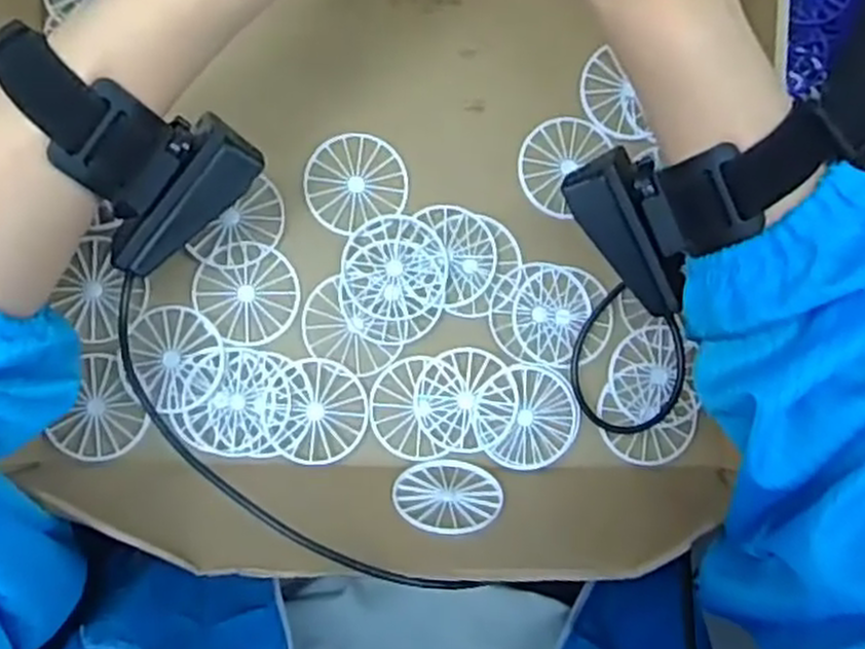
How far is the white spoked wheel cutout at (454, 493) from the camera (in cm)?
38.0
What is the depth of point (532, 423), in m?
0.398
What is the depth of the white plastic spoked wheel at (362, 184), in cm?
40.0
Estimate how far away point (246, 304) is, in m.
0.389
